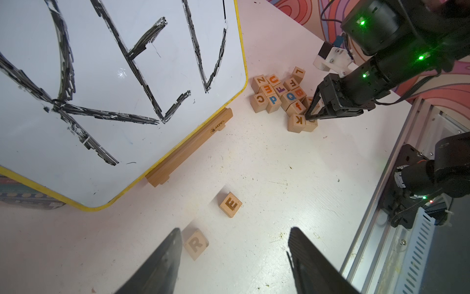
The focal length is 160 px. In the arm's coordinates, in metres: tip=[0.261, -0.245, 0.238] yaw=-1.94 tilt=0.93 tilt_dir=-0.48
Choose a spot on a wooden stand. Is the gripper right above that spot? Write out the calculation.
Wooden stand: at (157, 177)
Spot straight below the gripper: (217, 233)
Error right in the image ≈ -0.101 m
Error up in the image ≈ 0.075 m
Image right, in the arm's axes = (cos(yaw), sin(yaw)) = (cos(-1.94), sin(-1.94)) = (-0.361, -0.933)
Image up, in the arm's axes = (-sin(yaw), cos(yaw)) = (0.933, -0.361)
Move = error right * image right + error up * image up = -0.101 * (-0.361, -0.933) + 0.075 * (0.933, -0.361) = (0.106, 0.067) m
Target = tip + move = (0.261, -0.245) + (0.106, 0.067) = (0.367, -0.178) m
Length of the move = sqrt(0.106^2 + 0.067^2) = 0.125 m
Lined up (within 0.02 m)? 0.125 >= 0.02, so no
